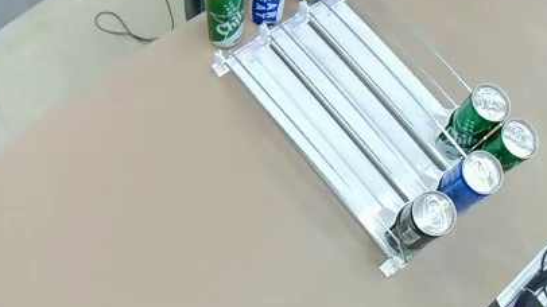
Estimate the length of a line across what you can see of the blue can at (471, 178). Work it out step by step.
True span ≈ 4.7 cm
Endpoints: (459, 162), (484, 196)
Span in pixels = √((484 − 459)² + (196 − 162)²) = 42 px
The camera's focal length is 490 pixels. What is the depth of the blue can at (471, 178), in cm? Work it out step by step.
Distance from the camera = focal length × true span ÷ span in pixels = 490 × 4.7 ÷ 42 = 54.8 cm
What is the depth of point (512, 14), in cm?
79.0
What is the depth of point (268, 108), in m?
0.659
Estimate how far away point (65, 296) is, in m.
0.559
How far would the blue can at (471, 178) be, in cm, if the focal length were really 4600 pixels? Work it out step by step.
Distance from the camera = focal length × true span ÷ span in pixels = 4600 × 4.7 ÷ 42 = 514.8 cm
